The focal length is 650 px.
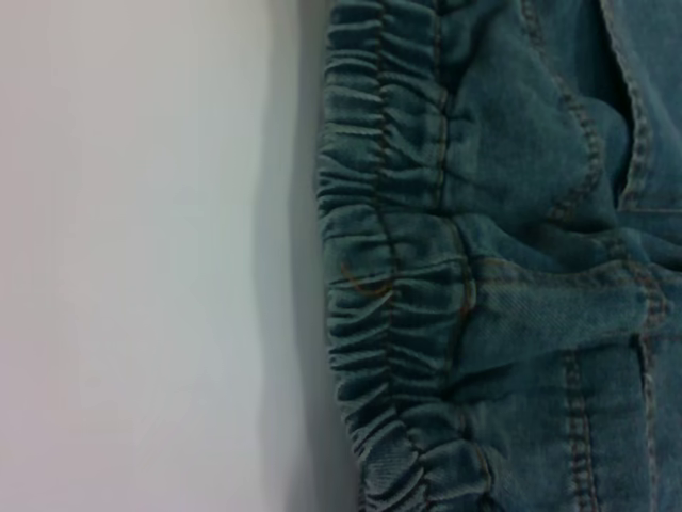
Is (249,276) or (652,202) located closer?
(249,276)

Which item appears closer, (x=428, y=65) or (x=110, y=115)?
(x=110, y=115)

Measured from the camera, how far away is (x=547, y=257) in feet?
0.739

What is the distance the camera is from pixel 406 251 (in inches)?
7.72

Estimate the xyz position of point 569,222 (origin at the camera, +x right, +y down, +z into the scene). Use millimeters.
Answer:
(88, -14, 244)

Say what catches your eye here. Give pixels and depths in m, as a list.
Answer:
- bare white table (139, 256): 0.172 m
- shorts (502, 267): 0.204 m

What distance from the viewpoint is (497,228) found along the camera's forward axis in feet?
0.713

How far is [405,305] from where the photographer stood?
0.193 metres

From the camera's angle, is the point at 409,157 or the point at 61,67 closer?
the point at 61,67

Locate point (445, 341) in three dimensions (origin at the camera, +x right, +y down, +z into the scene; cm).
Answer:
(3.4, 2.5, 19.8)

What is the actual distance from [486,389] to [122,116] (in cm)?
13.8

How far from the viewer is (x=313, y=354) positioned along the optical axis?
0.194 m

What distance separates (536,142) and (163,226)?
0.415ft

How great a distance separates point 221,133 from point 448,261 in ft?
0.253

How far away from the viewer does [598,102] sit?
0.824 ft

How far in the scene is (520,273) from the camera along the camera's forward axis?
0.207 meters

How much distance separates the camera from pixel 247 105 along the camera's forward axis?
194 millimetres

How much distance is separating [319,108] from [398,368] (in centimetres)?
8.5
